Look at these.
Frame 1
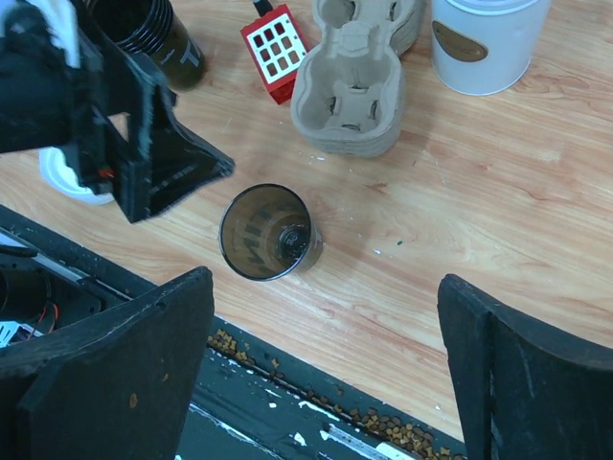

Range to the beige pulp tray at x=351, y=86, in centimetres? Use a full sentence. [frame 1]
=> Relative to the camera, the beige pulp tray at x=351, y=86 sits at a depth of 43.0 cm.
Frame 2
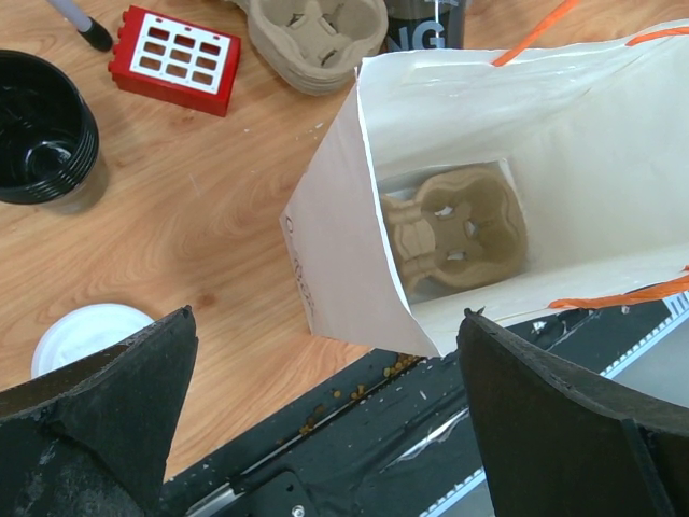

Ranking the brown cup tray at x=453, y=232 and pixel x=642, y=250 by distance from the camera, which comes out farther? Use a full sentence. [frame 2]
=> Depth comparison of the brown cup tray at x=453, y=232 and pixel x=642, y=250: the farther is the brown cup tray at x=453, y=232.
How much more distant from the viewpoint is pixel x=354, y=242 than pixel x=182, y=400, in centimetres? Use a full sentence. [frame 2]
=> The additional distance from the camera to pixel x=354, y=242, beyond pixel x=182, y=400, is 8.4 cm.
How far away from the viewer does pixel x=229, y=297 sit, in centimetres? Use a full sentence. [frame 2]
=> The image puts pixel x=229, y=297 at a depth of 41.0 cm.
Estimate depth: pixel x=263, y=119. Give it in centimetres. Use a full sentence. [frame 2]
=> The distance between the lens and pixel x=263, y=119 is 43.8 cm.
